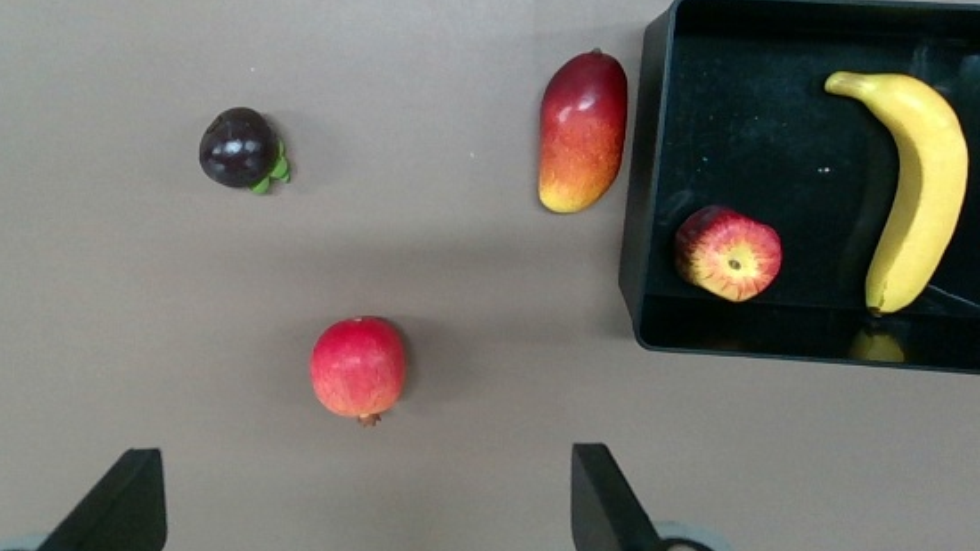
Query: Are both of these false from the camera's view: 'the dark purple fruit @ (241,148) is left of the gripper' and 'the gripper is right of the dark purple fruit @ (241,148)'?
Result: no
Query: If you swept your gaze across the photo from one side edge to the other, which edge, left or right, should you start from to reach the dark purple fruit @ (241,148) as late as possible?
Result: right
